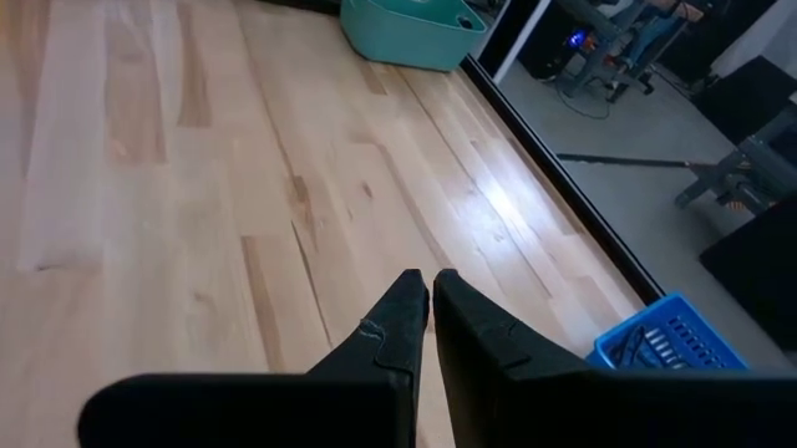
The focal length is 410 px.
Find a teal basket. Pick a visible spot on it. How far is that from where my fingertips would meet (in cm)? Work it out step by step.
Where the fingertips would meet: pixel (435, 289), depth ≈ 10.9 cm
Teal basket: pixel (414, 32), depth ≈ 54.9 cm
Ahead = object depth − fingertip depth = 54.9 − 10.9 = 44.0 cm
Right of the fingertips ≈ 1.4 cm
Down from the fingertips ≈ -27.3 cm
Distance = √(ahead² + right² + down²) = √(44.0² + 1.4² + (-27.3)²) = 51.8 cm
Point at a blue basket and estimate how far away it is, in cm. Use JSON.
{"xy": [665, 340], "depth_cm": 38.8}
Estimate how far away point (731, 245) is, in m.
2.18
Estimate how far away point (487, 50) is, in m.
1.87
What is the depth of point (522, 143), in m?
0.58
